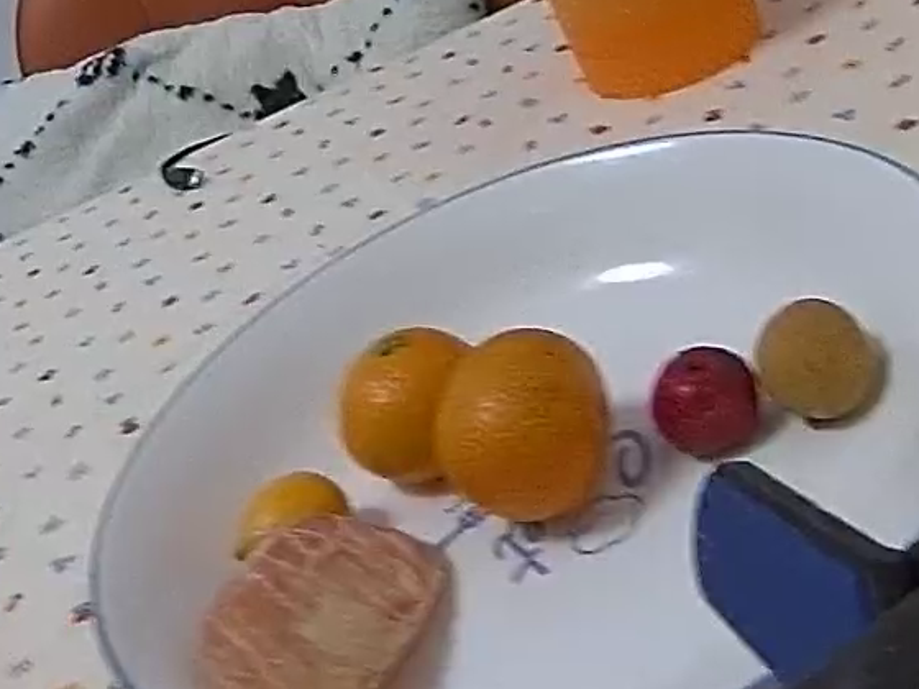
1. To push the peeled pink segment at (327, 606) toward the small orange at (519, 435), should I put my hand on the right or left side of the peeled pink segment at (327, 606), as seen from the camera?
Left
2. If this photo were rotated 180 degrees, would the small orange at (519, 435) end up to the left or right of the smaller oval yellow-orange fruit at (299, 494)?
Left
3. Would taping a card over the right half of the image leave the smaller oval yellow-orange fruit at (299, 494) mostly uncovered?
Yes
